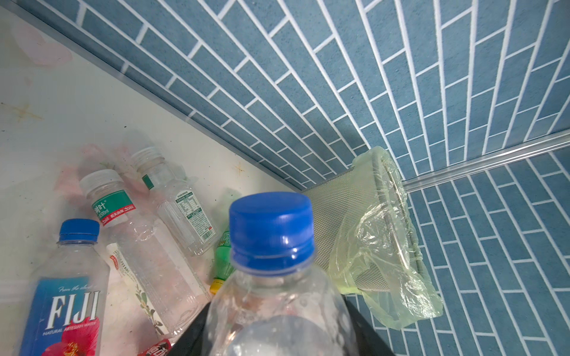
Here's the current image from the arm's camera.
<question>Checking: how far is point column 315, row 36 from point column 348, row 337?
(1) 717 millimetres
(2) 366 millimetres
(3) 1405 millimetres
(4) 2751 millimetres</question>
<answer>2</answer>
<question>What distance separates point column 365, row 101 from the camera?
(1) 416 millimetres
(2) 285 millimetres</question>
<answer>1</answer>
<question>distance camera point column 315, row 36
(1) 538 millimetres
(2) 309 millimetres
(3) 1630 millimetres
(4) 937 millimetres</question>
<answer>2</answer>
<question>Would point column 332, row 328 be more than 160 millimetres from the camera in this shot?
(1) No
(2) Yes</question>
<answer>1</answer>
